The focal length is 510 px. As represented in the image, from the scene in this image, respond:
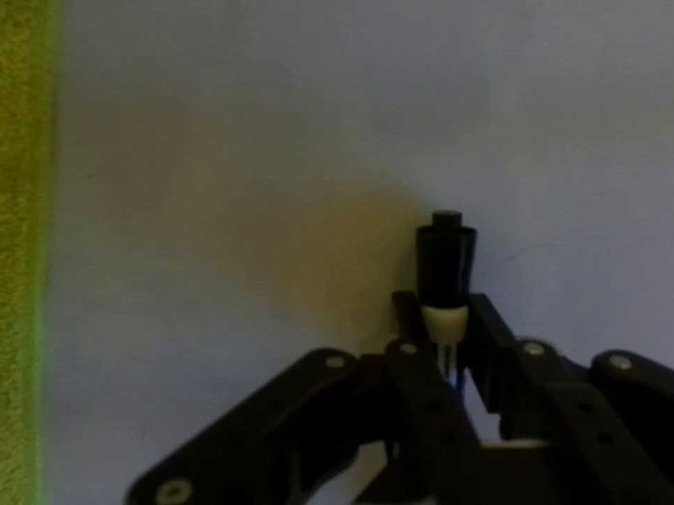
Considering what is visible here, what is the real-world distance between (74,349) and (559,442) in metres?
0.16

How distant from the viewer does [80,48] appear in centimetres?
15.6

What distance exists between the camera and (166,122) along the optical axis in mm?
161

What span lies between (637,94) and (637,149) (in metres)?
0.02

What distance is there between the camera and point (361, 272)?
0.562 ft

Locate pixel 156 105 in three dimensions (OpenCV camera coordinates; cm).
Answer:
(-5.5, -4.5, 15.9)

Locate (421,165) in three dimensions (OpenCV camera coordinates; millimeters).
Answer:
(27, -28, 162)

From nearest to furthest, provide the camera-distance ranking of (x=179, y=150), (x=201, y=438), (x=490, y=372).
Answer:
(x=201, y=438) → (x=490, y=372) → (x=179, y=150)

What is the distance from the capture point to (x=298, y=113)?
0.16m

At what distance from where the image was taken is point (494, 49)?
0.502 ft

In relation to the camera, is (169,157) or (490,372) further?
(169,157)

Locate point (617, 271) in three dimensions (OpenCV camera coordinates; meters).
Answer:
(0.093, 0.006, 0.169)

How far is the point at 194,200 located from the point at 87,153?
0.04 m

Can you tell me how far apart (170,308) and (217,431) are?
8.8cm

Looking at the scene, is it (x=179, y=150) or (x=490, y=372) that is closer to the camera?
(x=490, y=372)

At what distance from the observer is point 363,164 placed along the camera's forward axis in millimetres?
163

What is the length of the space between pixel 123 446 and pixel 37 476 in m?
0.04

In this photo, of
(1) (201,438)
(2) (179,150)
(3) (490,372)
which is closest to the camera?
(1) (201,438)

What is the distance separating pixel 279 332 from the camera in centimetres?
17.7

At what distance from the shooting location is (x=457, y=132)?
159 millimetres

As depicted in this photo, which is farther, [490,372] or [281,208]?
[281,208]

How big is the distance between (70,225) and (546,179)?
154mm

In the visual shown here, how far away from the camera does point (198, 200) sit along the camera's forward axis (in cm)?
16.7
